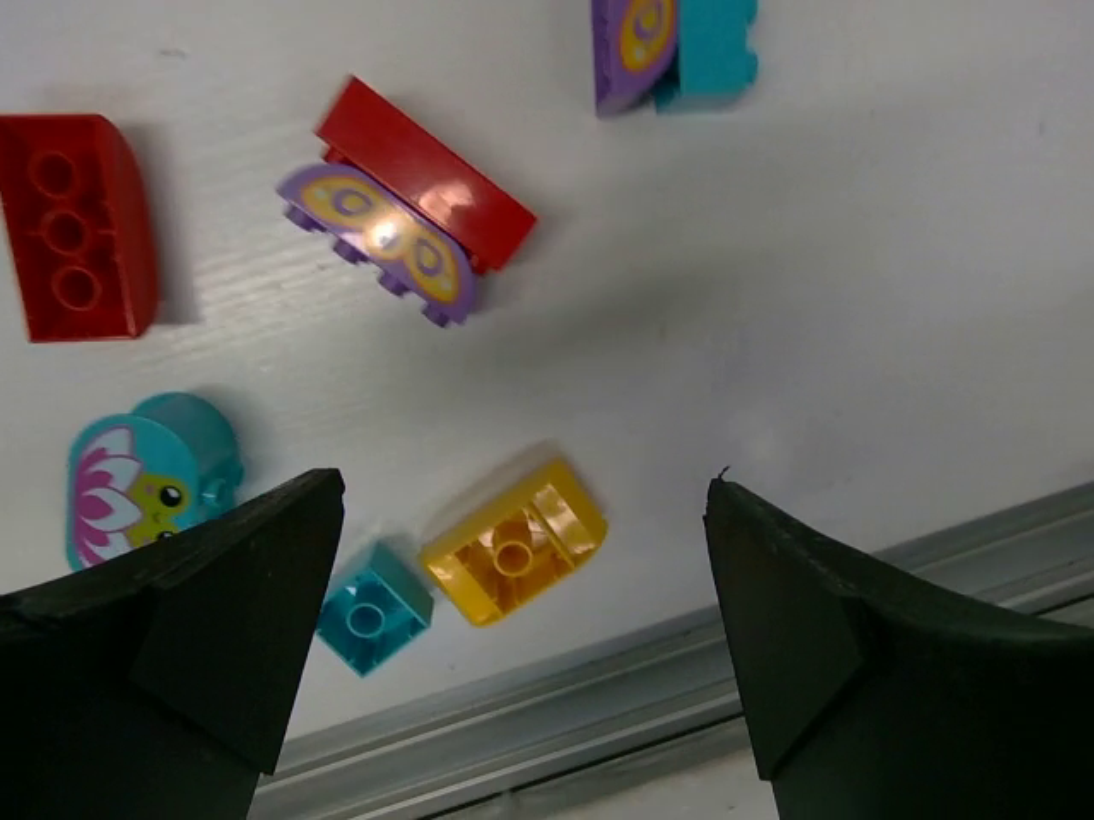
(1) If crop_x is updated from the small teal brick located at [378, 607]'s center x to the lego located at [77, 221]'s center x, does the crop move toward the right or left?
Solution: Left
(2) Reading across the image the way English is read, which one comes earlier, the small teal brick located at [378, 607] or the lego located at [77, 221]?
Solution: The lego
(3) Working up from the photo's lower edge, would the small teal brick located at [378, 607] be met later than the lego located at [77, 221]?
Solution: No
